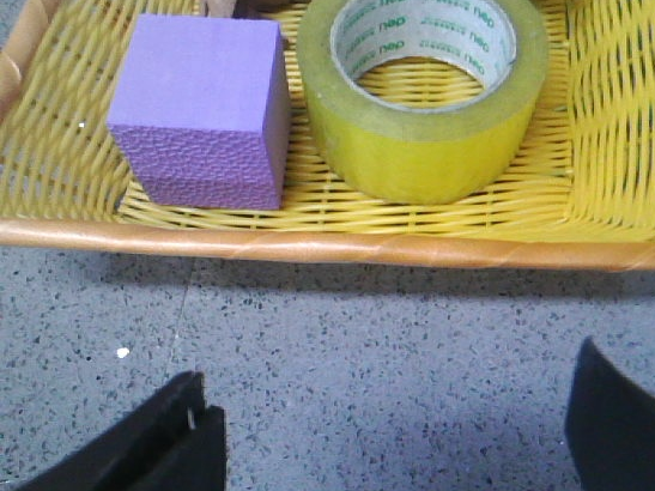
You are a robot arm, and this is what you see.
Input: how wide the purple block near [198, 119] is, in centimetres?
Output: It's about 8.0 cm across.
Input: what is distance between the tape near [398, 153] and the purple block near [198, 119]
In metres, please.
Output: About 0.080 m.
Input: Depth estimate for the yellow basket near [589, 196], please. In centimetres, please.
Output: That's 26.7 cm.
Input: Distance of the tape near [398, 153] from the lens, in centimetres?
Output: Looks like 24.5 cm.
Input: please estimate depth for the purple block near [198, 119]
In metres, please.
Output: Maybe 0.227 m.
